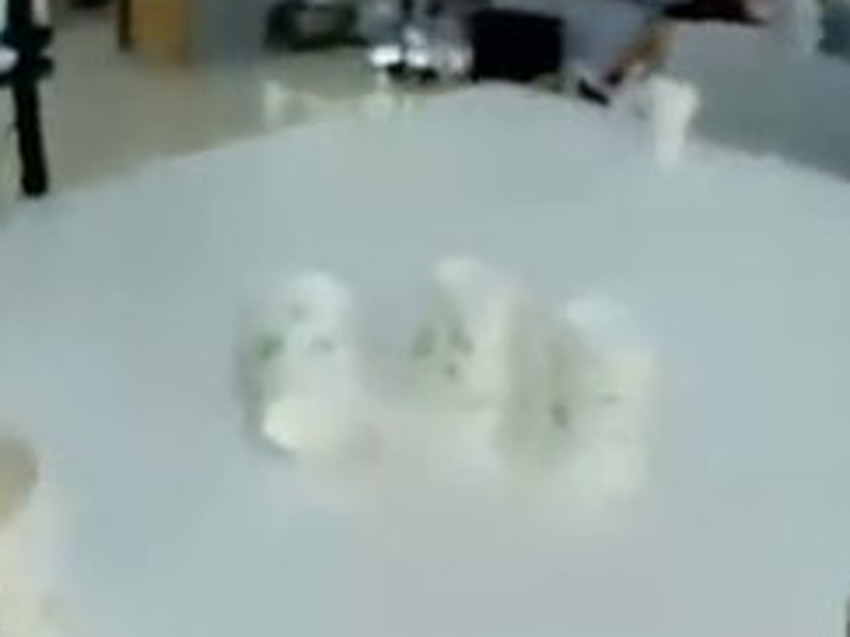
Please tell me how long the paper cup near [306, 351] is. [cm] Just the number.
9.6
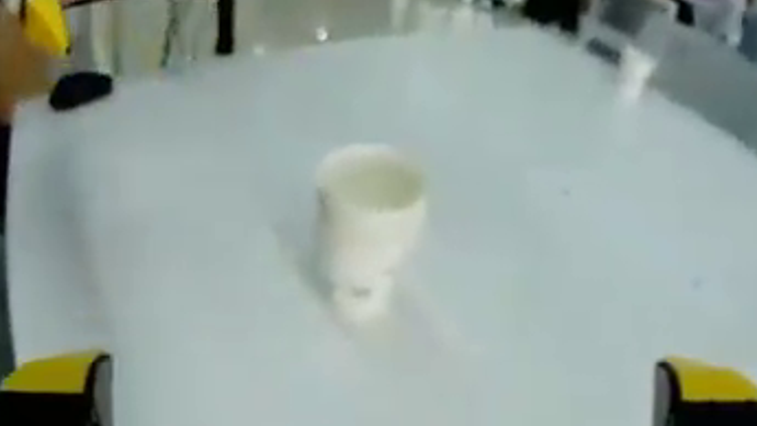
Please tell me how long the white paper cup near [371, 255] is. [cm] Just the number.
13.5
